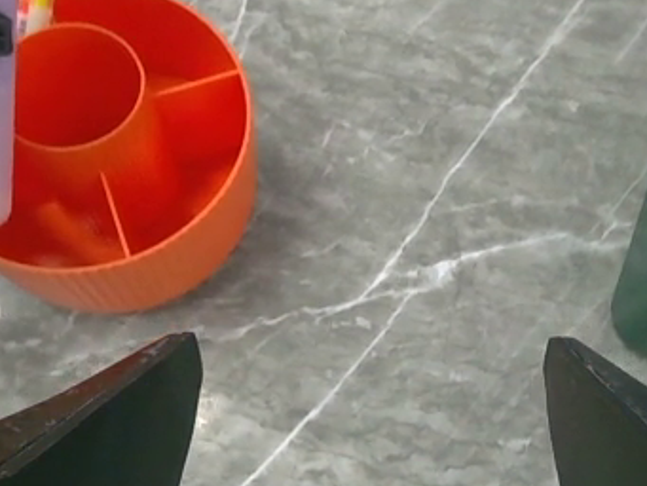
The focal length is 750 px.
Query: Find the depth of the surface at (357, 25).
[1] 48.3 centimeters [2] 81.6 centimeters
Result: 1
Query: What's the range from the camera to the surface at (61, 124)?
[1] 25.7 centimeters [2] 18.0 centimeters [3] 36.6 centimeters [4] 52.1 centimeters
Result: 3
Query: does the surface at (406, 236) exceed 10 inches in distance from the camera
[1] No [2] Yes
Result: 2
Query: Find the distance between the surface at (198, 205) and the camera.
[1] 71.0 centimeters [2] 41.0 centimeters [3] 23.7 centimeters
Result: 2
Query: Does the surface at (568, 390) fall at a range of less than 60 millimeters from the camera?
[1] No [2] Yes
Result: 1
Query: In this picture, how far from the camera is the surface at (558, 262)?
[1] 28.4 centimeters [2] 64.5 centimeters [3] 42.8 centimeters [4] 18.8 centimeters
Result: 3
